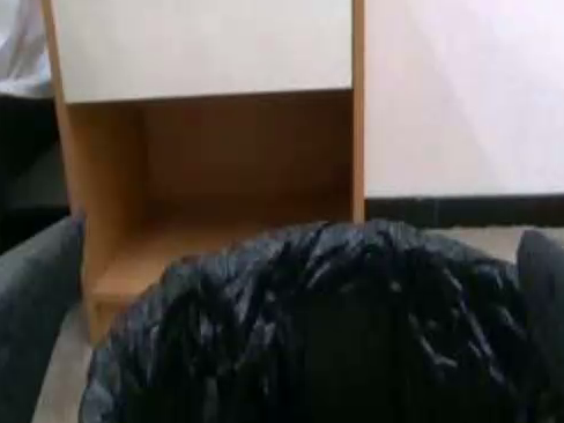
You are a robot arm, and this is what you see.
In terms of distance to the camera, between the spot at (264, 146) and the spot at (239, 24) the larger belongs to the spot at (264, 146).
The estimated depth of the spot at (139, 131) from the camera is 102.4 cm.
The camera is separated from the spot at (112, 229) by 89.2 cm.
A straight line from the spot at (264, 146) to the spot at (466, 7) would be 39.2 cm long.
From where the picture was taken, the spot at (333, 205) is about 98.5 cm away.
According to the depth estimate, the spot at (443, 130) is 105.1 cm from the camera.
